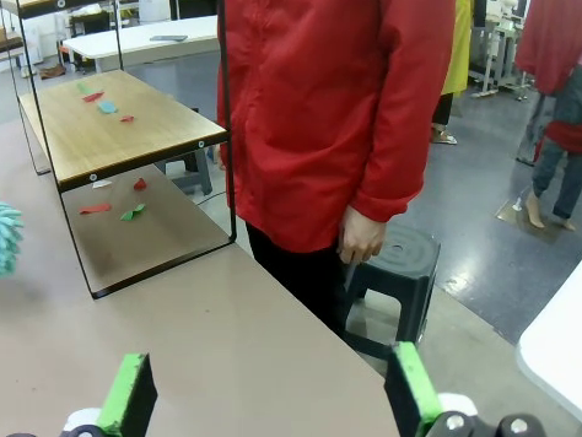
Judging from the image, how far is point <70, 372> from the black stool at <395, 259>? Tell me briefly. Answer: roughly 101.5 cm
Find which of point <488, 273> and the black stool at <395, 259> lies farther from the camera. Tell me briefly. Answer: Farther: point <488, 273>
how about point <21, 136>, is it farther than 150 cm from the camera
Return a boolean. Answer: False
Point <276, 377> — depth? Tell me briefly. Answer: It's 41.9 cm away.
i need the depth for point <114, 361>
Tell me briefly. Answer: About 41.9 cm from the camera.
